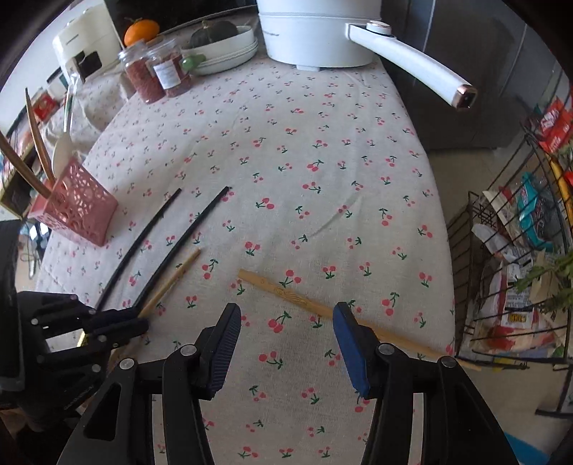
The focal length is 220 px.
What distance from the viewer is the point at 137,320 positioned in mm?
150

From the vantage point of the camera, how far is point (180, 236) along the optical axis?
193mm

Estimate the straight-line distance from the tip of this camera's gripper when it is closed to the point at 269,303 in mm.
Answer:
39

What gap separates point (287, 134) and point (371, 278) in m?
0.18

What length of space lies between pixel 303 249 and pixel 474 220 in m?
0.33

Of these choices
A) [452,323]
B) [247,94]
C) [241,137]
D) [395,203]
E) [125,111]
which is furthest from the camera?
[125,111]

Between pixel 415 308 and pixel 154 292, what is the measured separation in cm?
22.7

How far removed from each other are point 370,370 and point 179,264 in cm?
17.6

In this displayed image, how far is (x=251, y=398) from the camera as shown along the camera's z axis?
0.14m

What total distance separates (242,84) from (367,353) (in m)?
0.40

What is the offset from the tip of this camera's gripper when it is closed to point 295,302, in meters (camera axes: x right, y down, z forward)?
(0.004, 0.002, 0.033)

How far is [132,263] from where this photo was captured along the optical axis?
0.614ft

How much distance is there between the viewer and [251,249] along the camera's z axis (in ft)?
0.60

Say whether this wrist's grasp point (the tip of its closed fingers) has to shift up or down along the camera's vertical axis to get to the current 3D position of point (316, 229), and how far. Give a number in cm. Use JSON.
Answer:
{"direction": "up", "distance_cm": 5.5}

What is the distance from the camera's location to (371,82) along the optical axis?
27.2cm

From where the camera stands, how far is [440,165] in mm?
556

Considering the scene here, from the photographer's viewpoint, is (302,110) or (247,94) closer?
(302,110)

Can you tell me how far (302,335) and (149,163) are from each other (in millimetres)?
281

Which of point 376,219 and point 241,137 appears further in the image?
point 241,137

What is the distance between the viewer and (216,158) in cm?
22.6

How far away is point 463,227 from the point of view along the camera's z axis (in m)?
0.31

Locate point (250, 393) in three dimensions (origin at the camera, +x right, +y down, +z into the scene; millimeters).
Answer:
(-28, 105, 137)

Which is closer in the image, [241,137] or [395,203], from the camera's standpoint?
[395,203]

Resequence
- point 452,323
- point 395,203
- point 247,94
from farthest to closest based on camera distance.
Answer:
point 247,94 > point 395,203 > point 452,323

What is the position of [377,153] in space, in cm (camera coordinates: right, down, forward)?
(9.9, -10.9, 21.3)

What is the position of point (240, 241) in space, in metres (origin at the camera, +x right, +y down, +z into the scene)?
(-0.041, -0.008, 0.186)

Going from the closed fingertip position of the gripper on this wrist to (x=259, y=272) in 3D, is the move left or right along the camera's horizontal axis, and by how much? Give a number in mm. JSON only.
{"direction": "left", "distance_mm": 24}
